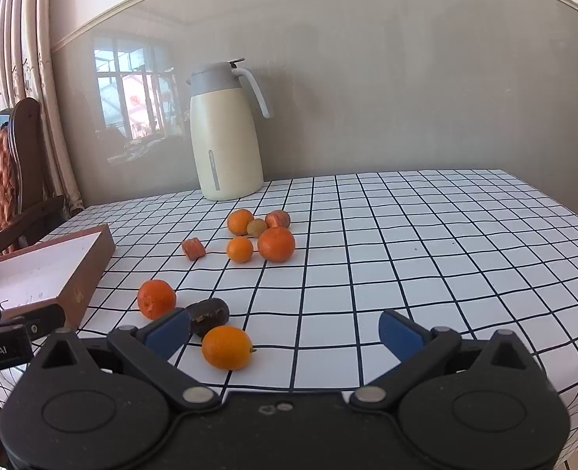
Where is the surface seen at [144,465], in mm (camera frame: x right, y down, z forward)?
(-24, 38, 33)

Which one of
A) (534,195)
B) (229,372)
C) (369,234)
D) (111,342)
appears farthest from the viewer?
(534,195)

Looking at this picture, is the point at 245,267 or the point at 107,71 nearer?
the point at 245,267

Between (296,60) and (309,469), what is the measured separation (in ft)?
2.164

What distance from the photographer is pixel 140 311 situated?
27.1 cm

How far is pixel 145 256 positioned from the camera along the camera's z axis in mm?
384

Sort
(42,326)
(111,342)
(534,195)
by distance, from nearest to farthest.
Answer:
(111,342) → (42,326) → (534,195)

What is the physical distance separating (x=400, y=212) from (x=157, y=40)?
66.9 cm

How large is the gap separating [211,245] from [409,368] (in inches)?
14.01

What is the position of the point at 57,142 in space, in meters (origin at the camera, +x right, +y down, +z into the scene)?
(-0.685, -0.281, 0.637)

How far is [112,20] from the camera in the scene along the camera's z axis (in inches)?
20.31

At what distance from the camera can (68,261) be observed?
0.388 metres

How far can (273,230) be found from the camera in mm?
323

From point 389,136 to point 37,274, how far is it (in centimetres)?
75.3

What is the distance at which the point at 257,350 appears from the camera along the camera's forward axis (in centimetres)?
21.2

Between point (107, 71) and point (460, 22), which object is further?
point (107, 71)

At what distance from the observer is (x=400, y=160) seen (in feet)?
2.017

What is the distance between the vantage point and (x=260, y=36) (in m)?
0.533

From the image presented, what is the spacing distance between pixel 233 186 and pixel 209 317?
365 millimetres

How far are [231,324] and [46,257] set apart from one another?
40.0 cm

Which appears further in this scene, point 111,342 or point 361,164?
point 361,164

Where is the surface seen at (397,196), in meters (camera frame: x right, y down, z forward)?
(0.181, -0.065, 0.466)

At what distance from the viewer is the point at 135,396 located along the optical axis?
0.049 meters
